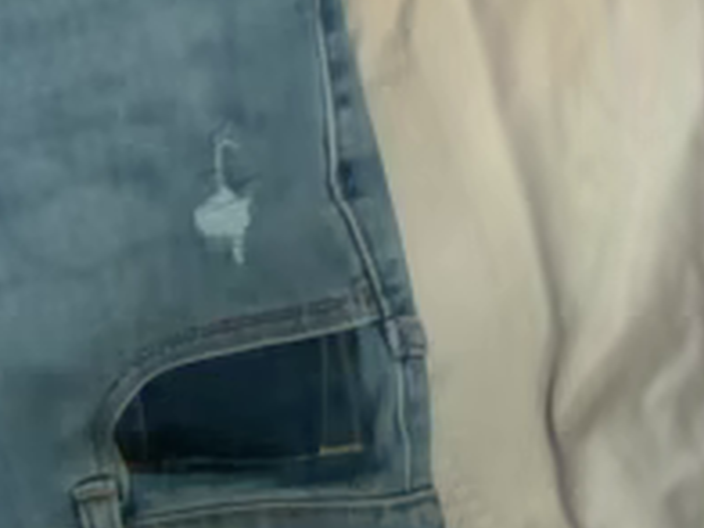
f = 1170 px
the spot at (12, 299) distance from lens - 35 cm
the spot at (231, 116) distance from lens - 36 cm
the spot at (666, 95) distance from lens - 37 cm
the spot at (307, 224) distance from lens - 36 cm
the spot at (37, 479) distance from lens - 34 cm
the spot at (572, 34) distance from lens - 37 cm
